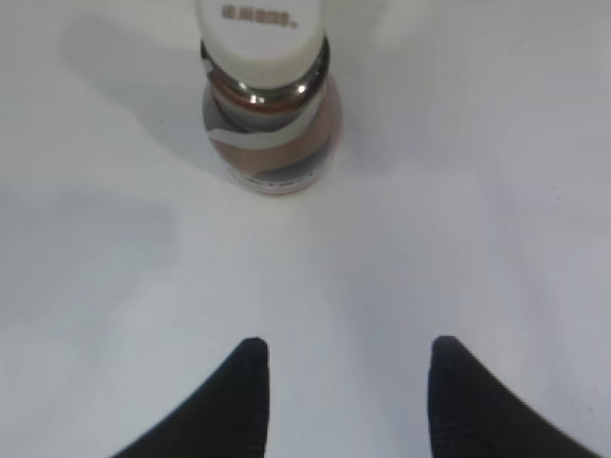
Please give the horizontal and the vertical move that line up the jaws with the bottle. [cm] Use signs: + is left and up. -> 2.4, 5.1
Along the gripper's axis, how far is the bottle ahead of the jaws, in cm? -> 6.3
